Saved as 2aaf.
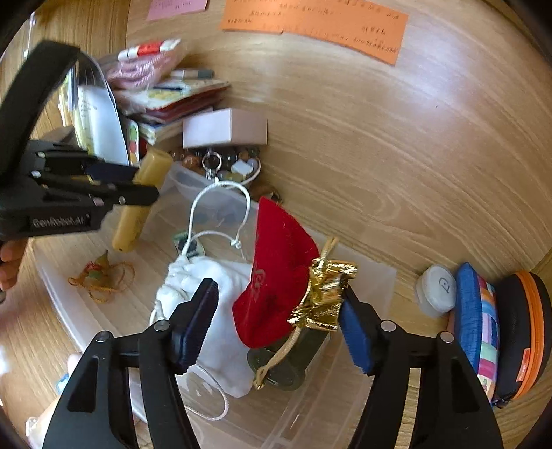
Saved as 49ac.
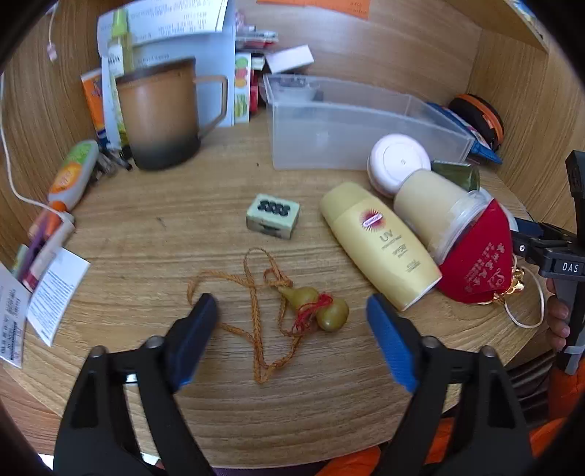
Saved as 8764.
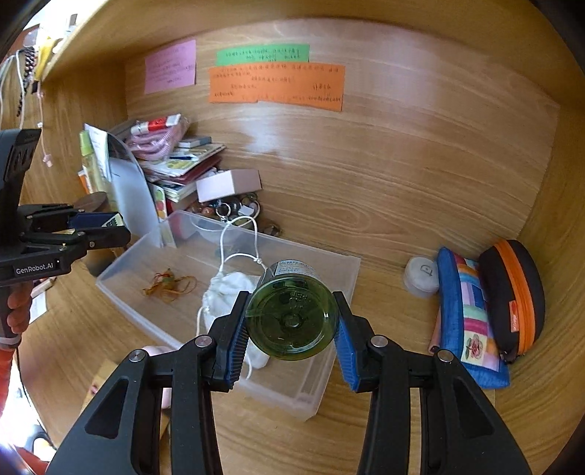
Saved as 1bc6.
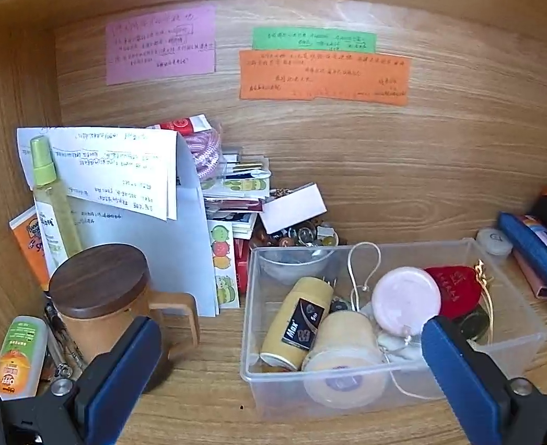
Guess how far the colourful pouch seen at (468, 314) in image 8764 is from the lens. 18.8 centimeters
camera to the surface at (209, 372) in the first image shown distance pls 11.4 centimeters
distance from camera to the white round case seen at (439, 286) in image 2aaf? 20.1 centimeters
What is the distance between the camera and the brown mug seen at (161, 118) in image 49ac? 16.6 centimeters
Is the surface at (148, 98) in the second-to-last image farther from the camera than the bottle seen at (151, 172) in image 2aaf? Yes
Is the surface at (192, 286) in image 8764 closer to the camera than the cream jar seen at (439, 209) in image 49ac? No
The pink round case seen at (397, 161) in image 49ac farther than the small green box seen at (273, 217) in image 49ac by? 2.6 centimeters
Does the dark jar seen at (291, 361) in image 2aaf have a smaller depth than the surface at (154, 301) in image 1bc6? Yes
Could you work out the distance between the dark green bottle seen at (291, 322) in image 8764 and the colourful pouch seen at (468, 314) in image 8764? 22.5 centimeters
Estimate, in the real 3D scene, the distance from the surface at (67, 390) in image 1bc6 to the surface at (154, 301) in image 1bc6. 17.8 centimeters
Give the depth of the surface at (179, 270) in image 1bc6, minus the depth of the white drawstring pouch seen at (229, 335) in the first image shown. 20.2 centimeters
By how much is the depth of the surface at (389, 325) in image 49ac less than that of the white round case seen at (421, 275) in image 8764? 20.4 centimeters
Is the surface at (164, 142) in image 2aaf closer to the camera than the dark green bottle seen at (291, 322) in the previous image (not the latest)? No
